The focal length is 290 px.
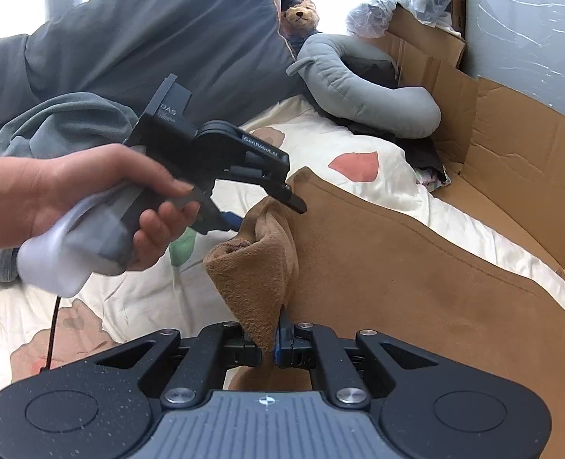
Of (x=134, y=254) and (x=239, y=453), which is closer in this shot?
(x=239, y=453)

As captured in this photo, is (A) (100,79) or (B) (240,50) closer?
(A) (100,79)

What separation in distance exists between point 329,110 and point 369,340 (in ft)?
1.530

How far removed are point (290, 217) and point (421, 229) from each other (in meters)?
0.161

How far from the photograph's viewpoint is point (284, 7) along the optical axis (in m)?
0.510

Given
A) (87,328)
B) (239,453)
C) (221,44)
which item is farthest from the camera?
(221,44)

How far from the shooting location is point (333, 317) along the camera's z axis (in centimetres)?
25.5

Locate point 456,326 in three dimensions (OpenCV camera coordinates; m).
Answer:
(0.170, 0.091, 0.233)

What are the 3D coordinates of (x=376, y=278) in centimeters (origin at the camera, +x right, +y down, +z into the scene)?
(9.5, 4.9, 28.0)

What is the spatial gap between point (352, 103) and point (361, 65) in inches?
5.66

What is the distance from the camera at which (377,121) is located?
17.37 inches

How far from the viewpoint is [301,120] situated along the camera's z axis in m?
0.494

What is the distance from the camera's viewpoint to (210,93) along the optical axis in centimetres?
45.7

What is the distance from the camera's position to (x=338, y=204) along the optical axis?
0.353 meters

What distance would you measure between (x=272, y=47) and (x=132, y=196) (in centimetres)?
44.2

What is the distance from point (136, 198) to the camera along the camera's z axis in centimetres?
18.8

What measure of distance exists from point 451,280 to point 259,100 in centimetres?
42.4

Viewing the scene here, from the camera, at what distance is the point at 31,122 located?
0.303 metres

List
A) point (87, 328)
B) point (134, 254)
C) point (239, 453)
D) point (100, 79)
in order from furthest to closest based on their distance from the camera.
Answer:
point (100, 79) > point (87, 328) > point (134, 254) > point (239, 453)

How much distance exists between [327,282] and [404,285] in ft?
0.258

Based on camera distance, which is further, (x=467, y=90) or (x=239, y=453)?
(x=467, y=90)

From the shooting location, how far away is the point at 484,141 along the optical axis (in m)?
0.434

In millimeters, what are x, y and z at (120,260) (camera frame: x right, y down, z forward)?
(-109, 20, 174)
